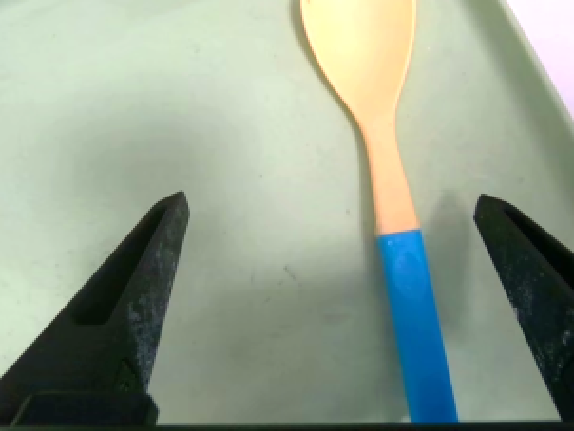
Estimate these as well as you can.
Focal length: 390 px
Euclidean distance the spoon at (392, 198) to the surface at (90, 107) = 12.0 cm
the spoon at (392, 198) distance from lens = 12.9 cm
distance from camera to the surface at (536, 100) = 13.5 cm
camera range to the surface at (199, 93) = 14.9 cm
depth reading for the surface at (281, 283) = 14.0 cm
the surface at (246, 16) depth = 15.0 cm
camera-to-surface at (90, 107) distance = 15.2 cm
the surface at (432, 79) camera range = 14.2 cm
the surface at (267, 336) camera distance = 14.0 cm
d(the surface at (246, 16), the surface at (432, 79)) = 7.5 cm
